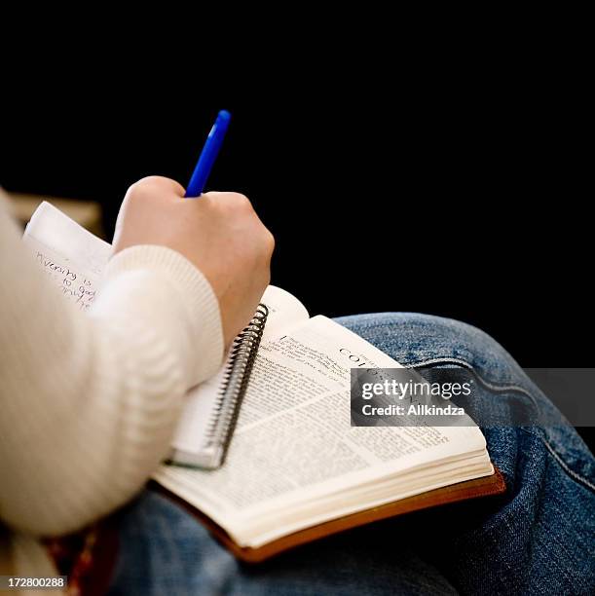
**Question:** Report the depth value at the ribbed cuff.
**Answer:** 63.2 cm or so.

**Question:** I want the one farther from the camera, the point at x=42, y=379 or the point at x=427, y=437.
**Answer:** The point at x=427, y=437, I'd say.

**Question:** For this image, determine the depth of the brown leather book cover.
**Answer:** The camera is 62.4 cm from the brown leather book cover.

**Question:** What's the camera's distance to the point at x=194, y=437?
**Answer:** 63.7 cm from the camera.

**Question:** Not the pixel distance, the real one: how far is the brown leather book cover at pixel x=347, y=520 from the ribbed cuff at pixel x=188, y=296?
**Answer:** They're about 15.1 cm apart.

**Question:** Say the depth of the point at x=5, y=491.
**Answer:** Depth: 58.3 cm.

